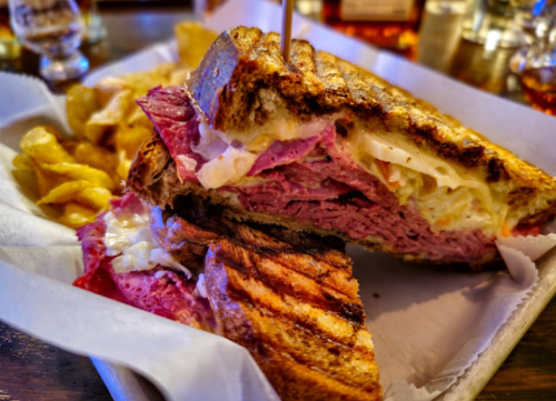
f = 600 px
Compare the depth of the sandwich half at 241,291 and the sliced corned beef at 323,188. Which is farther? sliced corned beef
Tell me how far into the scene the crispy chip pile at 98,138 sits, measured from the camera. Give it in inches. 9.7
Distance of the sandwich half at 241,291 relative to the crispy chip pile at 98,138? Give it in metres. 0.113
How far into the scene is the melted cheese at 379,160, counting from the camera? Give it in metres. 0.193
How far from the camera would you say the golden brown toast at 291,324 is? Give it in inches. 6.7
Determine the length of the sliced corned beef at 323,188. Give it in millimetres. 127
